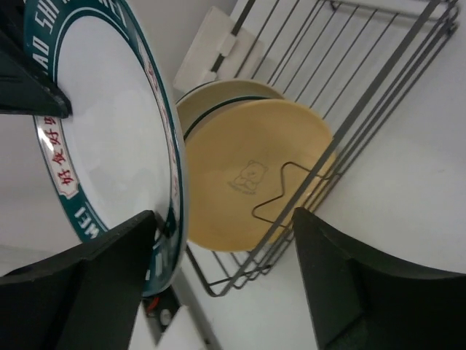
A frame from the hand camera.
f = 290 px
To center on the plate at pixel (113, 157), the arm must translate left.
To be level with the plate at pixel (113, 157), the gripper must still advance 41 mm.
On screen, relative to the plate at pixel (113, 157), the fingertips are lower.
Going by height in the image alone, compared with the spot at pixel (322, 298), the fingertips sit higher.
